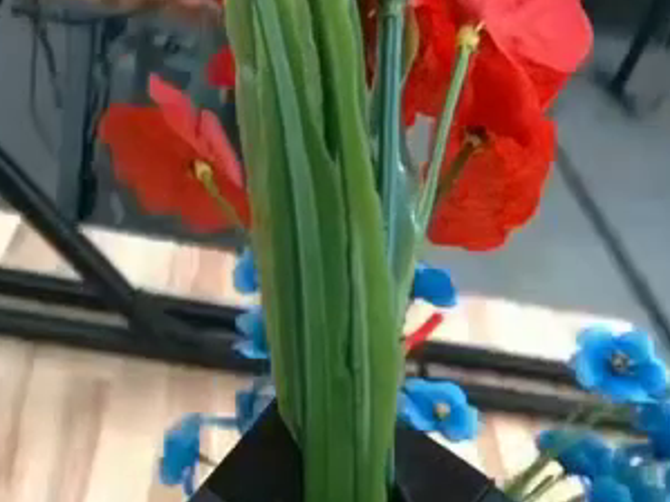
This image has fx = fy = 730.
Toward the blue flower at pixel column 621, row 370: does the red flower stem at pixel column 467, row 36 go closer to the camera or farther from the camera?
Farther.

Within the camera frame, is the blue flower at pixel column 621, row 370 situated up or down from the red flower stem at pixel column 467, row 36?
Down.

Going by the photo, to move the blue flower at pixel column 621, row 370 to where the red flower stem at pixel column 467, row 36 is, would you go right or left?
Left.

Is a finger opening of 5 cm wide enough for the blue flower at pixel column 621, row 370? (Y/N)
Y.

